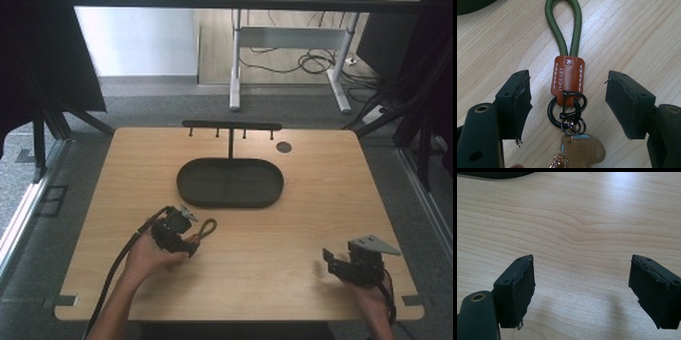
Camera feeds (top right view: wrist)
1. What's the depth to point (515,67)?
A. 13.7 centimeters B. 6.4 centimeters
A
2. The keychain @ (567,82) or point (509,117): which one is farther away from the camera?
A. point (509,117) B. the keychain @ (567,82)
B
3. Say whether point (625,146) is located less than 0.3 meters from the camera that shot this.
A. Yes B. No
A
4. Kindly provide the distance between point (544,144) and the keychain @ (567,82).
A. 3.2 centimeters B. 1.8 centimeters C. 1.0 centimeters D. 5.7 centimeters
D
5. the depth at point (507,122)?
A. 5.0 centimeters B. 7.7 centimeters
B
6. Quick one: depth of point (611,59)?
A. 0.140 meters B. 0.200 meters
A
